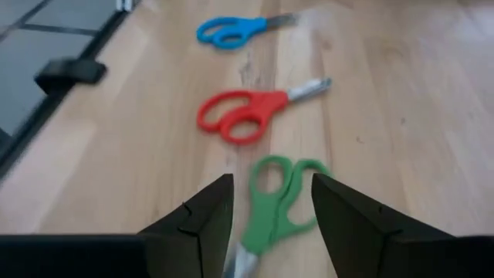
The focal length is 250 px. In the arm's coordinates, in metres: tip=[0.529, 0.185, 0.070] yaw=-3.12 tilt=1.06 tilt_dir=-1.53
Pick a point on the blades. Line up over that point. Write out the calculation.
Blades: at (241, 259)
Where the gripper would land: (268, 223)
Error right in the picture ≈ -0.015 m
Error up in the picture ≈ -0.019 m
Picture right, in the arm's axes = (cos(yaw), sin(yaw)) = (cos(-3.12), sin(-3.12)) = (-1.000, -0.022)
Picture up, in the arm's axes = (-sin(yaw), cos(yaw)) = (0.022, -1.000)
Move = error right × picture right + error up × picture up = -0.015 × (-1.000, -0.022) + (-0.019) × (0.022, -1.000) = (0.015, 0.019) m
New position = tip + move = (0.529, 0.185) + (0.015, 0.019) = (0.544, 0.204) m
Distance to move = √(0.015² + 0.019²) = 0.024 m
Lined up to begin with (within 0.02 m)? 0.024 ≥ 0.02, so no
